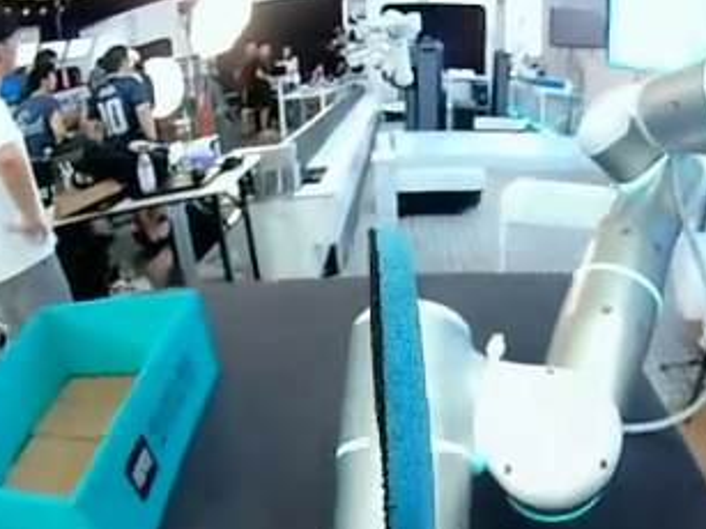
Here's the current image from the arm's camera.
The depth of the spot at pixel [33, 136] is 264 cm.
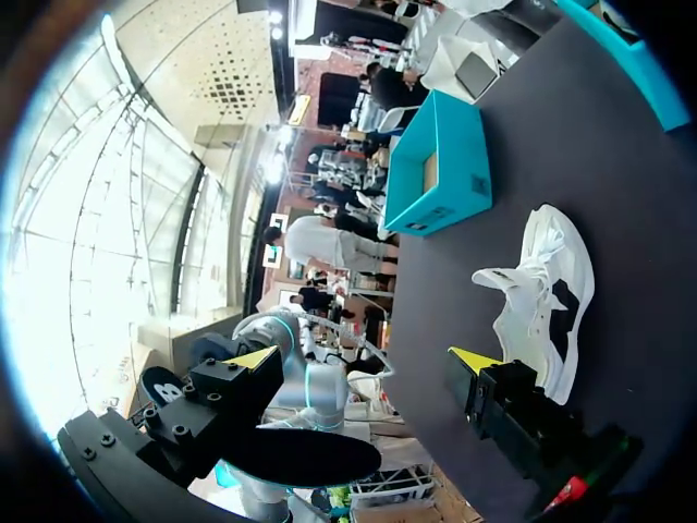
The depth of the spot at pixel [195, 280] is 519 cm.
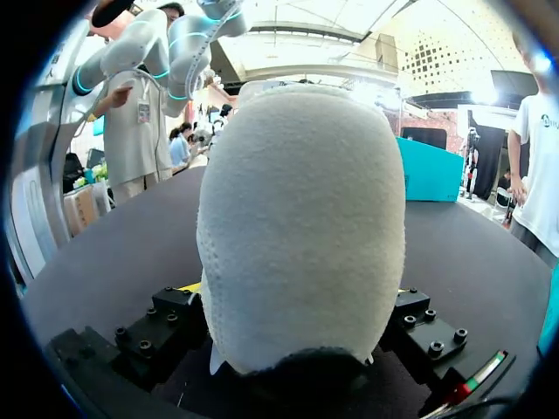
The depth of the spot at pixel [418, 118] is 439 cm.
